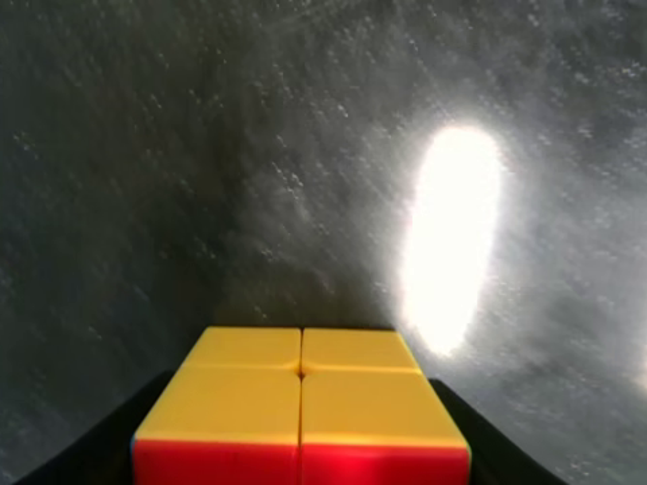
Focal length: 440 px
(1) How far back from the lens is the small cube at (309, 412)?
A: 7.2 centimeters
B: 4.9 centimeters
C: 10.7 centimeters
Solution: A
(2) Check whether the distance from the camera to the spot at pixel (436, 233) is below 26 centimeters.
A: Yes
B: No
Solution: A
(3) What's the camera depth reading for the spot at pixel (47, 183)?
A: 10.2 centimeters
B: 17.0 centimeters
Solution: A
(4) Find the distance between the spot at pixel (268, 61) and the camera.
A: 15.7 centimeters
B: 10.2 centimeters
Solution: B
